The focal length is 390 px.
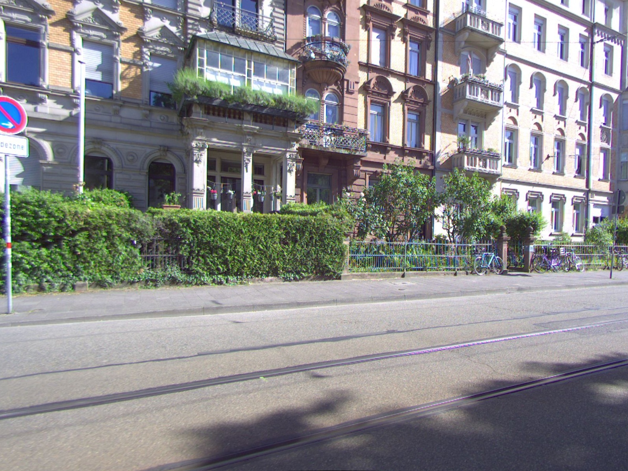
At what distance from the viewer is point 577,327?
6.45 metres

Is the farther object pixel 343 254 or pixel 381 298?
pixel 343 254

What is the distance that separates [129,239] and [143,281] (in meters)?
1.04

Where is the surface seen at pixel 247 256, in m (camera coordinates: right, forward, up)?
(-1.82, 10.86, -0.56)

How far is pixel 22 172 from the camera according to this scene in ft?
45.9

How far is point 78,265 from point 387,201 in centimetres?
1125

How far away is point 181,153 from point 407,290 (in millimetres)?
10262

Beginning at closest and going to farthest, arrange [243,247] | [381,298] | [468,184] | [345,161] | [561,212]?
1. [381,298]
2. [243,247]
3. [468,184]
4. [345,161]
5. [561,212]

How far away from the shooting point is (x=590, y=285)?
13365 mm

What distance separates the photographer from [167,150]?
15.7 meters

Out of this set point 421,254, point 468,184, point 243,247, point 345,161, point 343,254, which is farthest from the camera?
point 345,161

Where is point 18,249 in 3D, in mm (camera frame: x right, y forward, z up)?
(-6321, 8679, -295)

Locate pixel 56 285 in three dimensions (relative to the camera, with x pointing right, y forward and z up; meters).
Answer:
(-5.78, 9.04, -1.07)

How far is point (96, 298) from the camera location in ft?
28.2

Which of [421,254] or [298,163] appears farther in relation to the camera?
[298,163]

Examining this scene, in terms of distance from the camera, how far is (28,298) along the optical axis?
8.50 metres

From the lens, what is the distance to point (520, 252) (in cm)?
1717

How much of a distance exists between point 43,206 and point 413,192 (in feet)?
36.4

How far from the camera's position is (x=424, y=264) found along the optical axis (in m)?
13.8

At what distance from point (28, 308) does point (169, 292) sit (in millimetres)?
2677

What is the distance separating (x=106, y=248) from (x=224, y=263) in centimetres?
280

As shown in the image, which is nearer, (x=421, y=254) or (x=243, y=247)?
(x=243, y=247)

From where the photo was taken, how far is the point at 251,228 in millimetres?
10879
